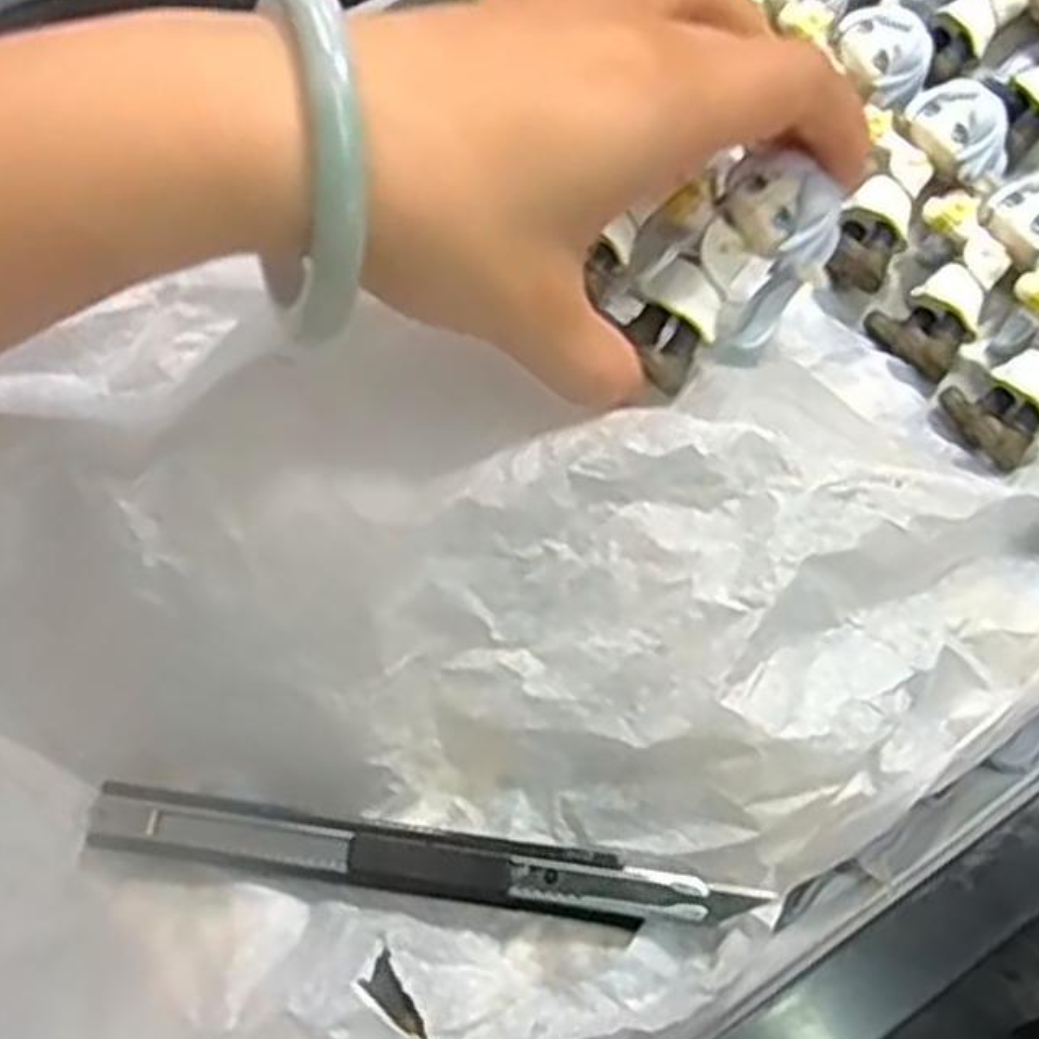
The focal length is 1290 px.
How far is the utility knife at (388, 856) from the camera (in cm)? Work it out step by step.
Opposite edges: (88, 812), (757, 908)
Real span parallel to the image plane: about 14.8 cm
Apparent span = sqrt((757 - 88)^2 + (908 - 812)^2) = 676 px
Distance from the camera = focal length * real span / apparent span = 1290 * 14.8 / 676 = 28.2 cm
